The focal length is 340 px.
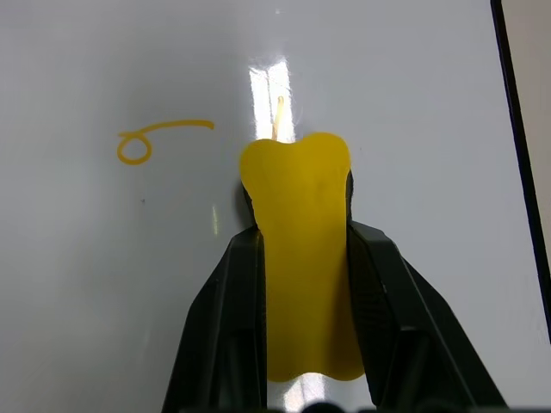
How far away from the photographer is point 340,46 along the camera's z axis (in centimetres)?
13.4

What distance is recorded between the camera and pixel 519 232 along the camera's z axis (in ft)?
0.424

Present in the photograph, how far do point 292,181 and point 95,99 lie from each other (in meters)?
0.080

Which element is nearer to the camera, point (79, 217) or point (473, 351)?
point (473, 351)

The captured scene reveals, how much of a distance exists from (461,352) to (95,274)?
106mm

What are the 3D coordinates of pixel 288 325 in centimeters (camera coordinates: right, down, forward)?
(0.5, 3.1, 9.0)

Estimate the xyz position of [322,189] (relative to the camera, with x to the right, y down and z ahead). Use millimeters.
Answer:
(14, -5, 94)

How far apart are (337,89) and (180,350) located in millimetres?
109

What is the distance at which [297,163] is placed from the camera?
9.6cm

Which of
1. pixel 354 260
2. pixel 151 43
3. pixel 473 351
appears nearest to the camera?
pixel 473 351

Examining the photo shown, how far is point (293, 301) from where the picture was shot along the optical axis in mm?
90

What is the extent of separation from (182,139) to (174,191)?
0.019 metres

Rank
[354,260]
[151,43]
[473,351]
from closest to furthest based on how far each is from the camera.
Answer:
[473,351] → [354,260] → [151,43]

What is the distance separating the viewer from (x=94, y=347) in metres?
0.109

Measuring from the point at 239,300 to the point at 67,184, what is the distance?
8.4 cm

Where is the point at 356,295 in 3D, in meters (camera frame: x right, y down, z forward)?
(0.021, 0.022, 0.084)

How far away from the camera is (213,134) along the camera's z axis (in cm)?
12.4

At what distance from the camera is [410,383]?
0.064 m

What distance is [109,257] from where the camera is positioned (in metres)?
0.113

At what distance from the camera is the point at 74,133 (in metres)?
0.118

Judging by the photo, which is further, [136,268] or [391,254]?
[136,268]

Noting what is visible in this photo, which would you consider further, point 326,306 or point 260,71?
point 260,71

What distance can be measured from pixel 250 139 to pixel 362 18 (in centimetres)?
6.9
